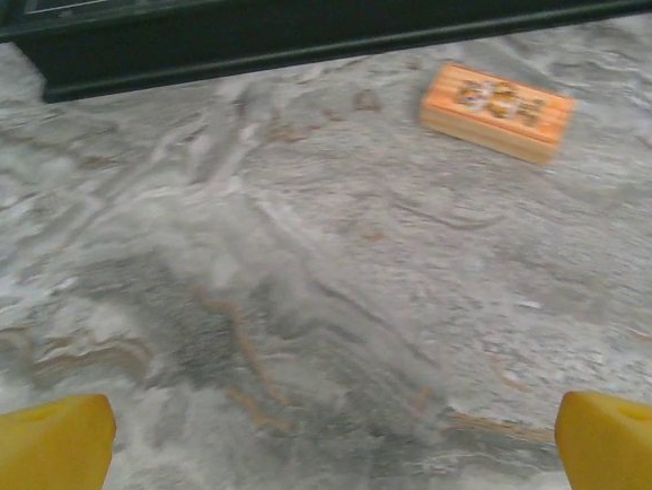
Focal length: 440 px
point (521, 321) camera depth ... 17 centimetres
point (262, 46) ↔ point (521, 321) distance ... 18 centimetres
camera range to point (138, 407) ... 17 centimetres
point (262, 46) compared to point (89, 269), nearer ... Point (89, 269)
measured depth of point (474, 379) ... 16 centimetres
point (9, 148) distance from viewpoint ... 24 centimetres
